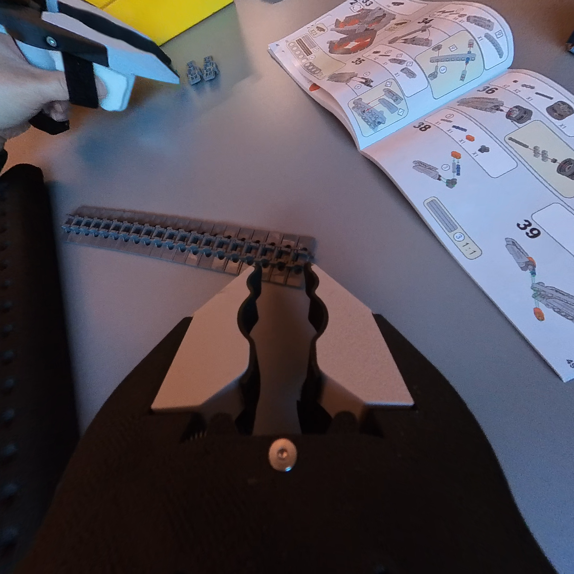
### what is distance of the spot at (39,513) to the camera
That's 0.134 m.

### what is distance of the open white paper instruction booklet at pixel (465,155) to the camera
That's 0.162 m.

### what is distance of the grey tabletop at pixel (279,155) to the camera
That's 0.207 m.

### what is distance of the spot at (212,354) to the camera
That's 0.078 m.

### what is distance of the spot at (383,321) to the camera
That's 0.091 m.

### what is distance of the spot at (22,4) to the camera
That's 0.185 m.

